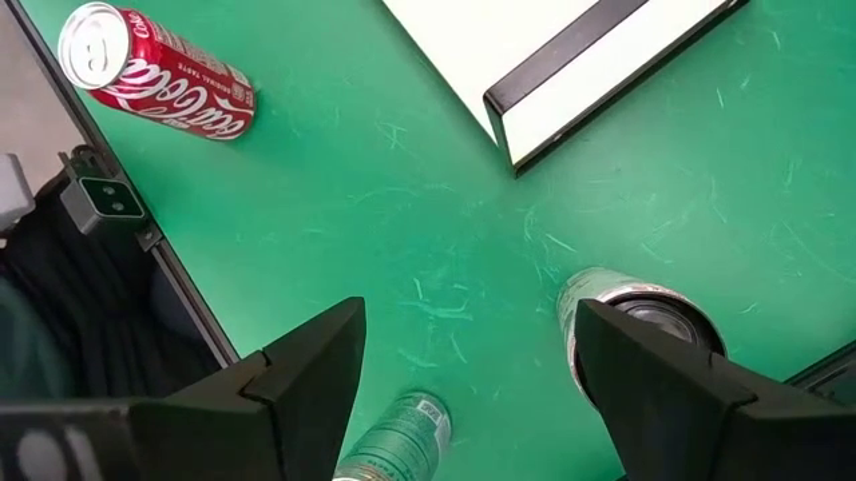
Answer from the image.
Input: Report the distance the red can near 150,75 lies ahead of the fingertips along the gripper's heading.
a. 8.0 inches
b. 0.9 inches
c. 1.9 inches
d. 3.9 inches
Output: a
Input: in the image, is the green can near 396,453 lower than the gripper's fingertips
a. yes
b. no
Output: a
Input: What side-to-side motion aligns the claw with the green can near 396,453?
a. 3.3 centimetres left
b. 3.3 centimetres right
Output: a
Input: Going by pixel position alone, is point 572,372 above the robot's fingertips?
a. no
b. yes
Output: a
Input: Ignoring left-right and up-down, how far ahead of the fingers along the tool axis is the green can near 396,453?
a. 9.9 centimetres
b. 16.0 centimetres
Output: a
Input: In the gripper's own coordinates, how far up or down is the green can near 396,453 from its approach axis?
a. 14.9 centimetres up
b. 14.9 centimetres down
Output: b
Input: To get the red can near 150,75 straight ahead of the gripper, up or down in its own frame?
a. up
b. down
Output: a
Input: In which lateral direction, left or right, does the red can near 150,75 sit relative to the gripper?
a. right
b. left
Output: b
